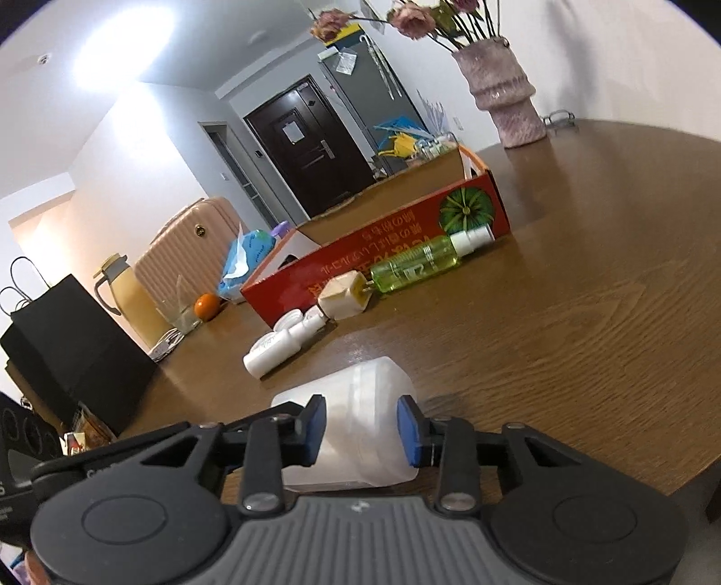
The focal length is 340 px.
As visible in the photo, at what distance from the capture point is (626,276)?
184 mm

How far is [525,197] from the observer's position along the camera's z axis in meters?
0.368

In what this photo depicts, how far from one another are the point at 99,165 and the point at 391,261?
147.83 inches

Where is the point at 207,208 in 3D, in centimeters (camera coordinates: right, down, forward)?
(-35.6, -27.2, 68.5)

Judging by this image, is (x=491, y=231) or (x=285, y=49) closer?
(x=491, y=231)

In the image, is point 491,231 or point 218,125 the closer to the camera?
point 491,231

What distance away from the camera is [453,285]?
0.978 ft

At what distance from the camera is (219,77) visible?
3276 millimetres

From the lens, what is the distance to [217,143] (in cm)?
337.8

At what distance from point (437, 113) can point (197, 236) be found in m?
2.073

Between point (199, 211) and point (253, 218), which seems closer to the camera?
point (199, 211)

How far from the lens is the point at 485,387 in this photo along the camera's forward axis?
0.191 metres

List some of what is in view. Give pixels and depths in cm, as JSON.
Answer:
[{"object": "tub", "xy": [361, 405], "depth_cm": 14.3}]

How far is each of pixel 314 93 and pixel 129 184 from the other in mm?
2946

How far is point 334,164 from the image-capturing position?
180.01 inches

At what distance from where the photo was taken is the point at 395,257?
1.104 feet

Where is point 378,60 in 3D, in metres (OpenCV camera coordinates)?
(0.158, -2.453, 2.382)

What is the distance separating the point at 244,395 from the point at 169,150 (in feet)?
10.199
